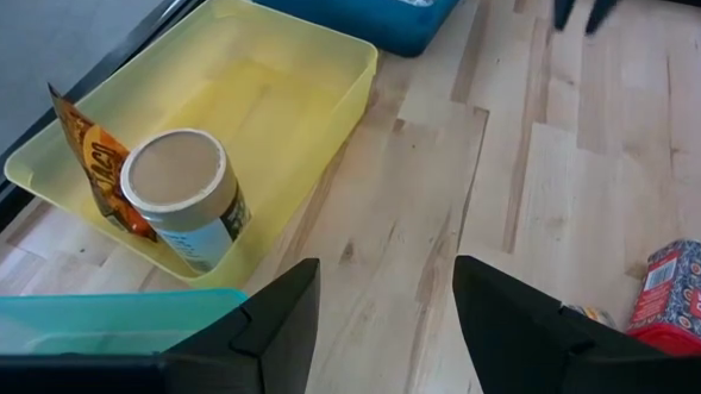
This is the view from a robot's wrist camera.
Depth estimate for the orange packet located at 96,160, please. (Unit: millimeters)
255mm

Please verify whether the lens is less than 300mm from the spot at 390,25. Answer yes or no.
No

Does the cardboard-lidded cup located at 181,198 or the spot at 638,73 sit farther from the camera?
The spot at 638,73

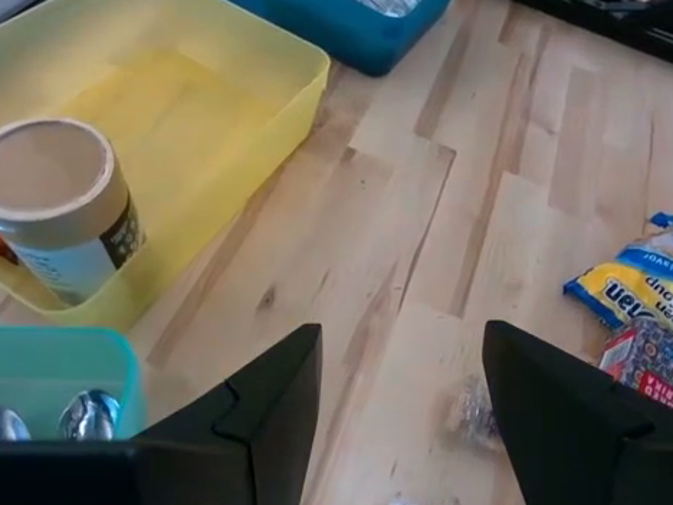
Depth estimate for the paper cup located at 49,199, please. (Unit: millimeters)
202mm

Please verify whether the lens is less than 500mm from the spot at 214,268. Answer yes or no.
Yes

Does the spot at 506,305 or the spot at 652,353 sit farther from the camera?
The spot at 506,305

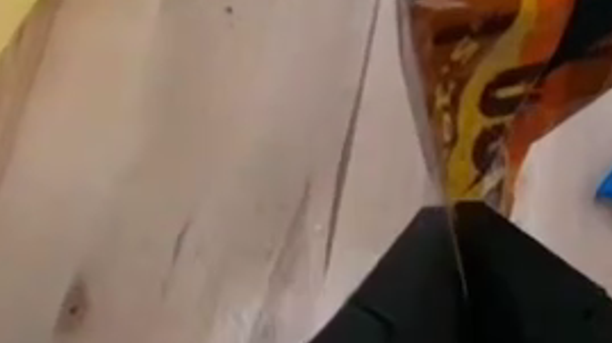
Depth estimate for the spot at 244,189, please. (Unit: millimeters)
285mm

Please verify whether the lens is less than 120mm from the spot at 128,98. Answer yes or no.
No

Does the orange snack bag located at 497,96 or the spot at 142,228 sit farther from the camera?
The spot at 142,228

